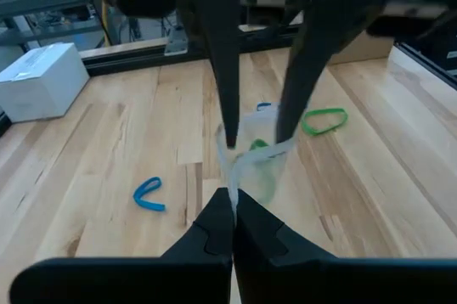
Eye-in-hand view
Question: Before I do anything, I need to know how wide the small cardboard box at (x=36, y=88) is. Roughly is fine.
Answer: 17 centimeters wide.

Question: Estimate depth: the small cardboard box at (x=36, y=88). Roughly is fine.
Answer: About 46 centimeters.

